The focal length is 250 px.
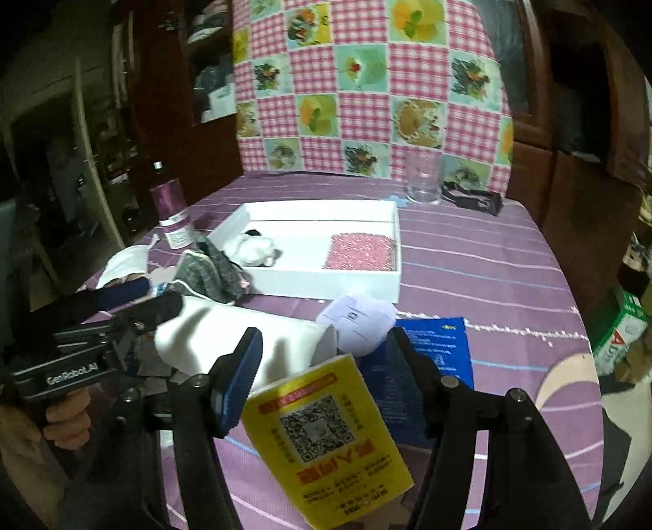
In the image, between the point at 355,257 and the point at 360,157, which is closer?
the point at 355,257

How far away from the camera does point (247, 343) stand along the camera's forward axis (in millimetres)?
101

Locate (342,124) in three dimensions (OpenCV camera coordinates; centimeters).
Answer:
(4.7, -34.8, 53.0)

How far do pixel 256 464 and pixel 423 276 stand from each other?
0.258 m

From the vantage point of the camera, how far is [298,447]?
102mm

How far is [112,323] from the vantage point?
100mm

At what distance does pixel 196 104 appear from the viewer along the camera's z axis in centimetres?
71.0

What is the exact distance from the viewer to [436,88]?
1.214ft

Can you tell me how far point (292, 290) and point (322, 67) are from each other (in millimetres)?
514

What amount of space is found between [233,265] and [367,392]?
176mm

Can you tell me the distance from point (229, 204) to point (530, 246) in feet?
2.109

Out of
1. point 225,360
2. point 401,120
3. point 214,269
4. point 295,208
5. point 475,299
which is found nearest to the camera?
point 225,360

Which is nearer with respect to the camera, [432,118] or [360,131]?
[432,118]

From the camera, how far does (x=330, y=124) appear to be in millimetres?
545

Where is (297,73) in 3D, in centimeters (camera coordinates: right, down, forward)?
(-6.2, -47.6, 47.4)

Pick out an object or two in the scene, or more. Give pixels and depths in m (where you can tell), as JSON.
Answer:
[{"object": "cloth", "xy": [212, 273], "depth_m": 0.210}, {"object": "roll", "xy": [289, 344], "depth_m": 0.151}, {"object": "tray", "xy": [318, 285], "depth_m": 0.256}, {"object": "lilac paper", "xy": [359, 322], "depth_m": 0.209}, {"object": "yellow QR card", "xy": [326, 440], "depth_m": 0.106}, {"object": "glass", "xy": [424, 179]}]

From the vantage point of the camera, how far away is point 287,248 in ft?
1.194

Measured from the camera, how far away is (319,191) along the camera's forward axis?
566mm
